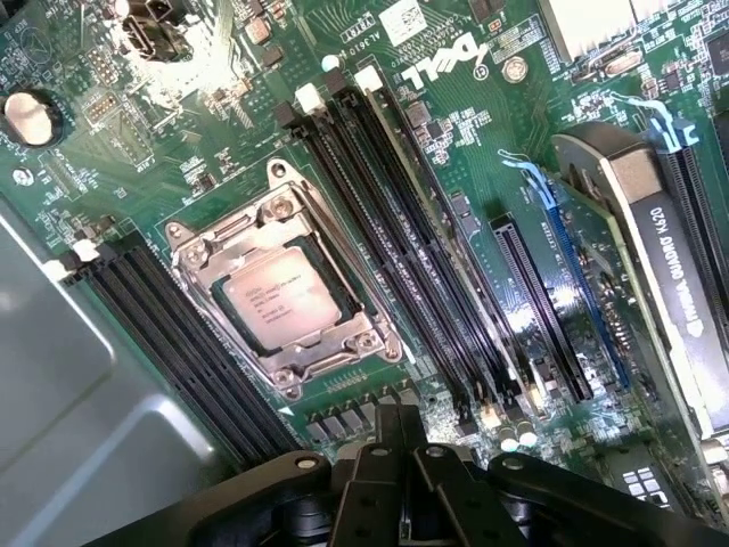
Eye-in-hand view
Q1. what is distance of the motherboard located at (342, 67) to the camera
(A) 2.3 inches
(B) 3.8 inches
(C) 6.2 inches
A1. C

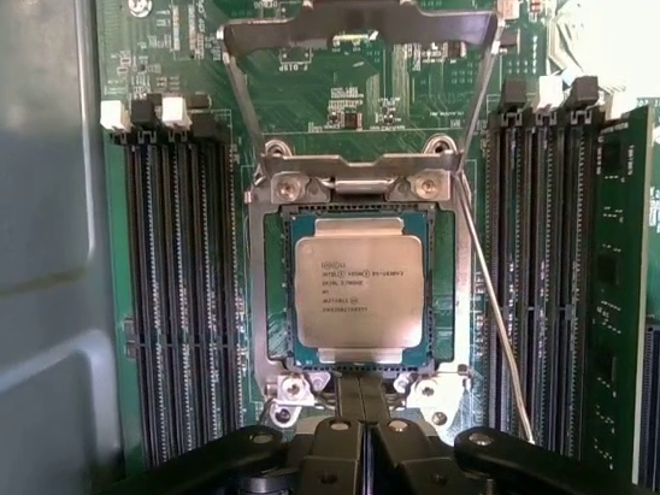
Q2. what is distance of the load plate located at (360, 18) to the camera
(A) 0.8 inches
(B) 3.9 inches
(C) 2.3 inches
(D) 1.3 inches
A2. B

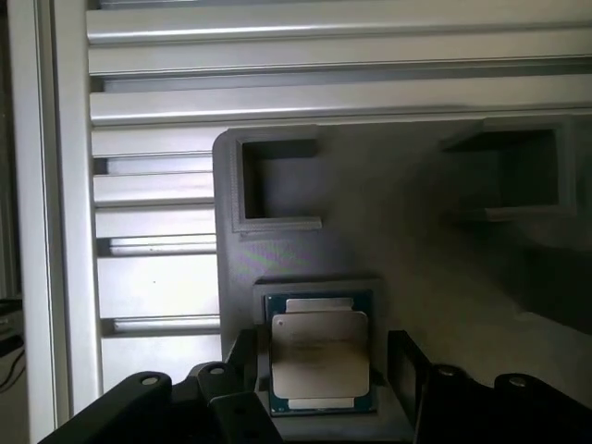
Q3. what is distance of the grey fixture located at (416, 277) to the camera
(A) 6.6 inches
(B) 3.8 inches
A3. A

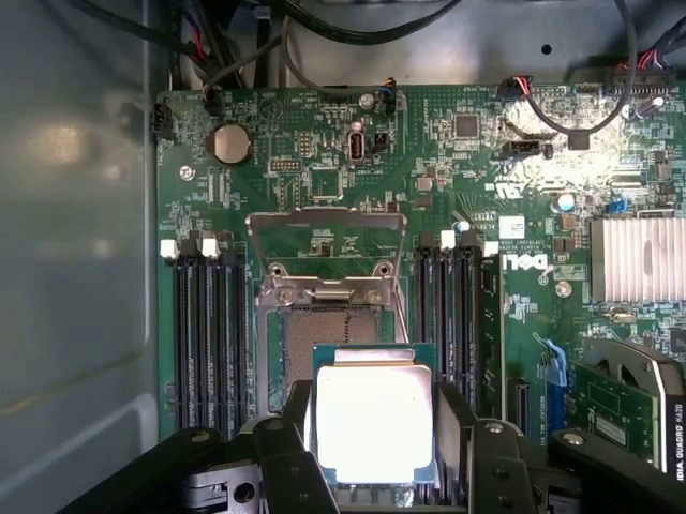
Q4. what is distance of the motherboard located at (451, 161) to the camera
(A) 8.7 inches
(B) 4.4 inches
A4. A

